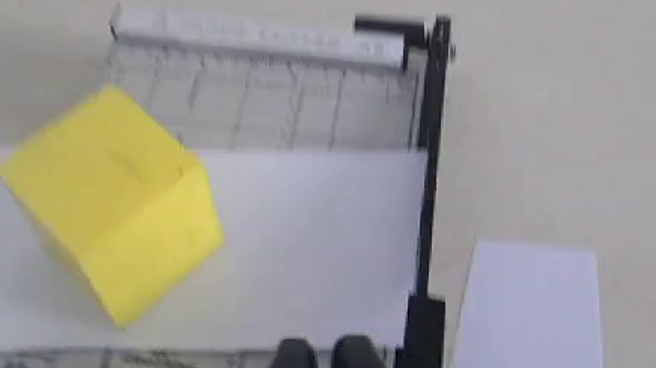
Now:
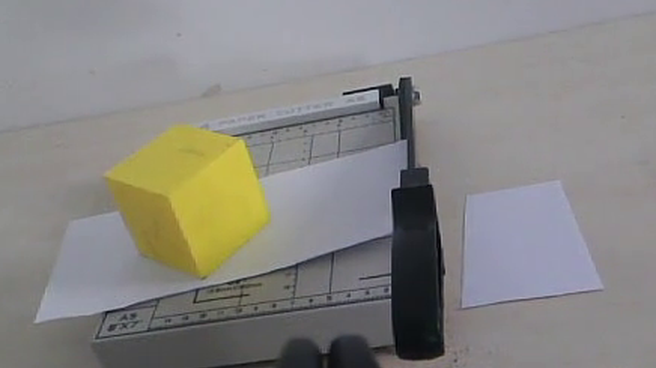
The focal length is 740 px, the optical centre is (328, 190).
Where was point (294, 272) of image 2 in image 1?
[238, 363]
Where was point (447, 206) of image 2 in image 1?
[451, 254]
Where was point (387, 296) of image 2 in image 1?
out of view
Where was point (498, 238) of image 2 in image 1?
[502, 332]
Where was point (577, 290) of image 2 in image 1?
out of view
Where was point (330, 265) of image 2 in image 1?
hidden
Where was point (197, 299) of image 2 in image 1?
out of view
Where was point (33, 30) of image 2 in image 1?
out of view
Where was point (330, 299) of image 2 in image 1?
out of view
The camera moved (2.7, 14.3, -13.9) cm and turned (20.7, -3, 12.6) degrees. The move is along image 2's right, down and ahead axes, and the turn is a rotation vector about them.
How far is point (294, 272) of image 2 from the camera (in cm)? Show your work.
In image 1: (238, 363)
Lens distortion: small
Corrected for the turn = (238, 363) rotated by (-20.7, 3, -12.6) degrees = (345, 698)
Parallax in y = 698 - 272 = 426 px
Pixels from centre = 698 - 190 = 508 px
Depth = (focal length * move down - pixels from centre * move ahead) / parallax = (740 * 14.3 - 508 * (-13.9)) / 426 = (10582 - (-7061.2)) / 426 = 17643.2 / 426 = 41.4 cm
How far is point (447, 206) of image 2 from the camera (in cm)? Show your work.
In image 1: (451, 254)
Lens distortion: small
Corrected for the turn = (451, 254) rotated by (-20.7, 3, -12.6) degrees = (549, 507)
Parallax in y = 507 - 206 = 301 px
Pixels from centre = 507 - 190 = 317 px
Depth = (focal length * move down - pixels from centre * move ahead) / parallax = (740 * 14.3 - 317 * (-13.9)) / 301 = (10582 - (-4406.3)) / 301 = 14988.3 / 301 = 49.8 cm
